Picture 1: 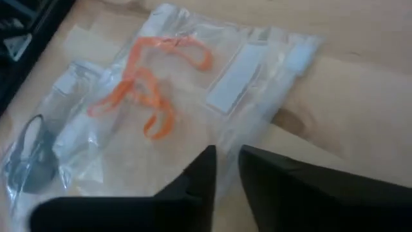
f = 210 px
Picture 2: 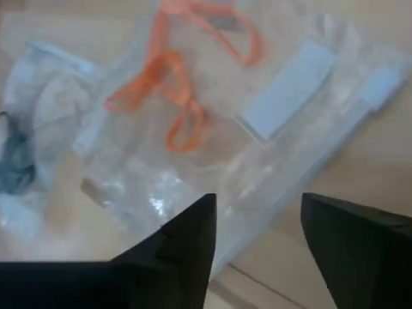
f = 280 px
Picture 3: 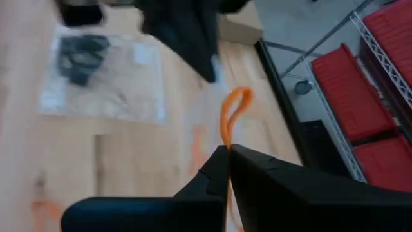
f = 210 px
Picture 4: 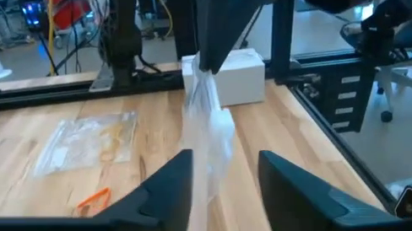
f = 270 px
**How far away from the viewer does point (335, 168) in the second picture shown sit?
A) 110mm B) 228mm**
A) 110mm

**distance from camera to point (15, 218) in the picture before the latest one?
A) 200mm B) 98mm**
A) 200mm

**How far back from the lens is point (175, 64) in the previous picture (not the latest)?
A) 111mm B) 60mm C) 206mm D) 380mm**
D) 380mm

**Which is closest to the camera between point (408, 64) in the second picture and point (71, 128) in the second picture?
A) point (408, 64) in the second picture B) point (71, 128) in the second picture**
A) point (408, 64) in the second picture

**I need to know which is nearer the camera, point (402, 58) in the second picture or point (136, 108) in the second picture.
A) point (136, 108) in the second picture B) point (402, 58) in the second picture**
B) point (402, 58) in the second picture

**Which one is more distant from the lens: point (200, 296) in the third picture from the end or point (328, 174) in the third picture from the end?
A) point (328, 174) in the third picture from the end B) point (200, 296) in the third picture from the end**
A) point (328, 174) in the third picture from the end

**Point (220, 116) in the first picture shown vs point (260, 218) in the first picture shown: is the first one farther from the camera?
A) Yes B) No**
A) Yes

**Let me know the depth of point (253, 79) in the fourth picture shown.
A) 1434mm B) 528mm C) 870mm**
B) 528mm

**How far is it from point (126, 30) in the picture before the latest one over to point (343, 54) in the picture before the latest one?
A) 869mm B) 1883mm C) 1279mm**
C) 1279mm

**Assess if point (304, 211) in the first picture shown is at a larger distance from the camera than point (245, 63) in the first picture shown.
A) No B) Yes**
A) No

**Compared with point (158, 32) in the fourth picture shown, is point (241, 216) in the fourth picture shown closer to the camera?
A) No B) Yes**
B) Yes

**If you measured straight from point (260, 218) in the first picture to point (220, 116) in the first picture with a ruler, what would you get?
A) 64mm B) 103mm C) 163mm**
A) 64mm

